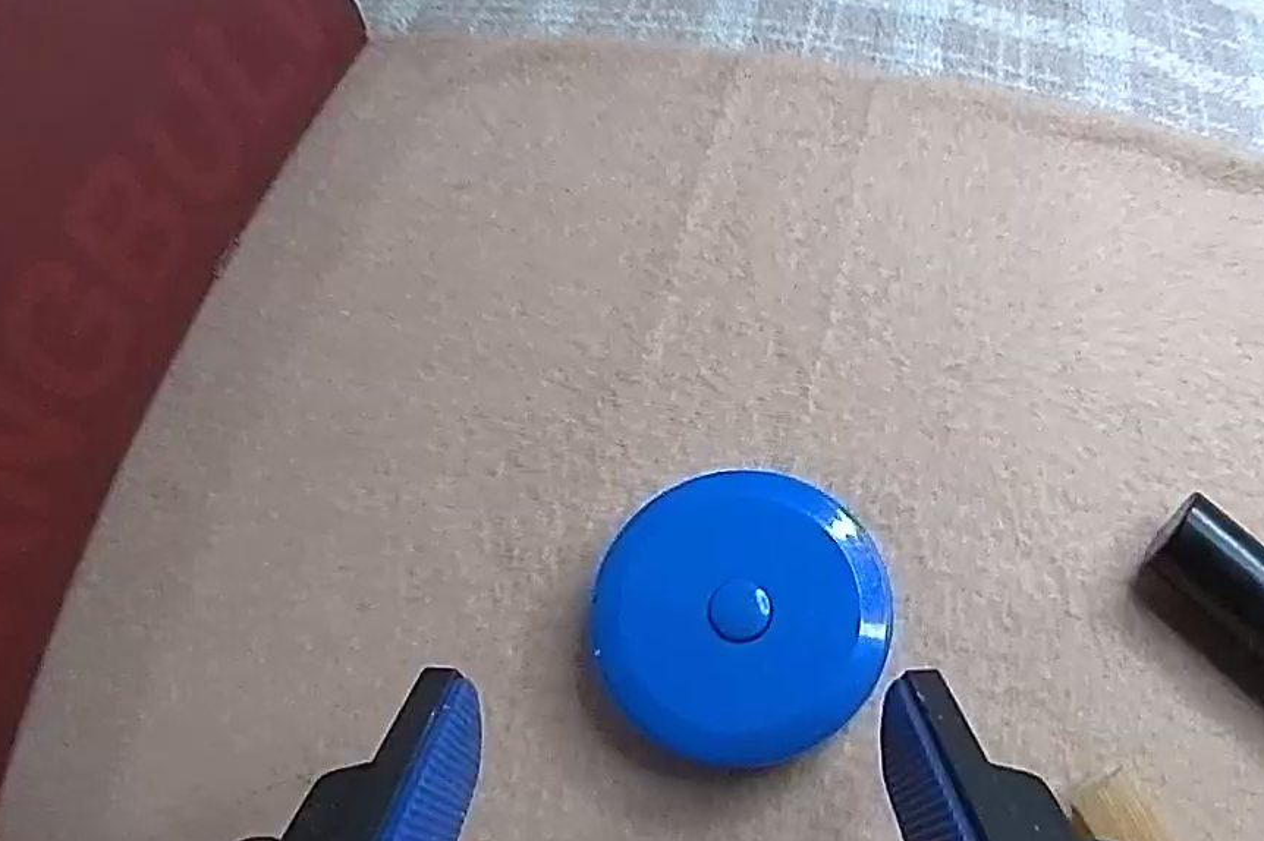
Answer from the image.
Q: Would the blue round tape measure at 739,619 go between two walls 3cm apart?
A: No.
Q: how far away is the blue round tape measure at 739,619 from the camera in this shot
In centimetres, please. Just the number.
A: 14.3
